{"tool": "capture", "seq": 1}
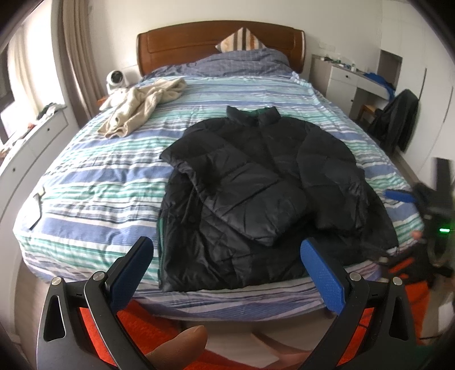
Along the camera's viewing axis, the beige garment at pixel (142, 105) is 680mm out.
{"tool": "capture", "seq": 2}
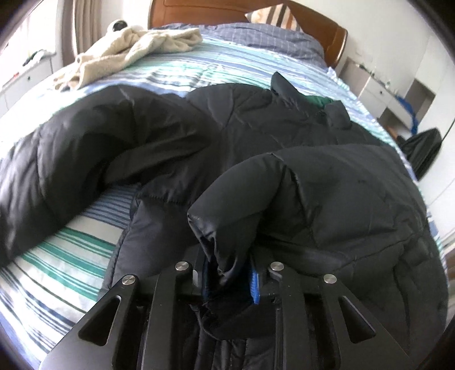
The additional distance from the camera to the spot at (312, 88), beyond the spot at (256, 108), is 294mm.
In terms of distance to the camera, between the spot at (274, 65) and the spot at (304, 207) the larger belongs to the spot at (274, 65).
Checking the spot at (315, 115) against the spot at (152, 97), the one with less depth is the spot at (152, 97).
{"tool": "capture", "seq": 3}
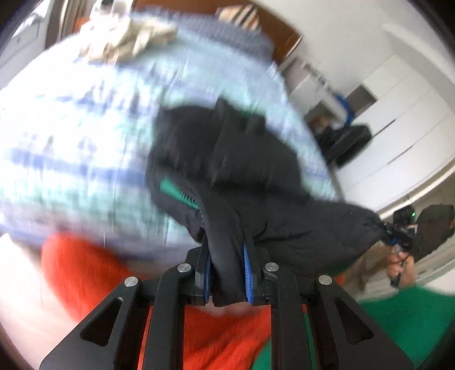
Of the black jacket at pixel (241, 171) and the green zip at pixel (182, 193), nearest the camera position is the green zip.
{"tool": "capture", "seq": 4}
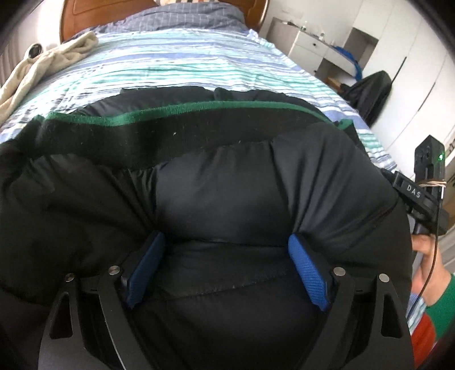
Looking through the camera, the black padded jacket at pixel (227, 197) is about 95mm away.
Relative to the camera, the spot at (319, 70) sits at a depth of 1281mm.
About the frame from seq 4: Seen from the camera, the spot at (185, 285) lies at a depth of 79mm.
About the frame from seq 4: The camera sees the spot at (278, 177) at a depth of 98mm.
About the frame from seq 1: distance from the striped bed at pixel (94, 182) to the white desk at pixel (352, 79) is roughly 2201mm
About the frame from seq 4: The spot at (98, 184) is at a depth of 82mm.
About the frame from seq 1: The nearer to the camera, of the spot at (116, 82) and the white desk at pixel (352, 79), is the white desk at pixel (352, 79).
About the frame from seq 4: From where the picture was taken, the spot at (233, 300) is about 75mm away.
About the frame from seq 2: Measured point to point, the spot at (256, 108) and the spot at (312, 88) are 494mm apart.
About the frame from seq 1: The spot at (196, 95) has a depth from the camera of 866mm.
